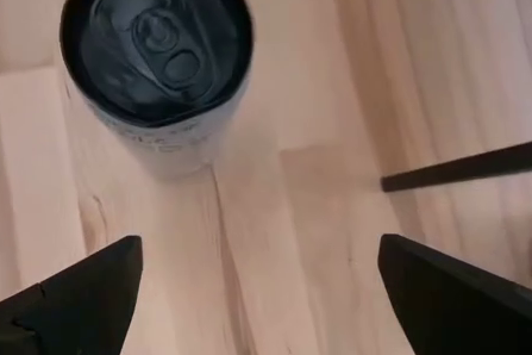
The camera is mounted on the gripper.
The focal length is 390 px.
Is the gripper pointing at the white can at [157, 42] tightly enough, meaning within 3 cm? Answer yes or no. No.
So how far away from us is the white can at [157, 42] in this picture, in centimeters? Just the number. 10.9
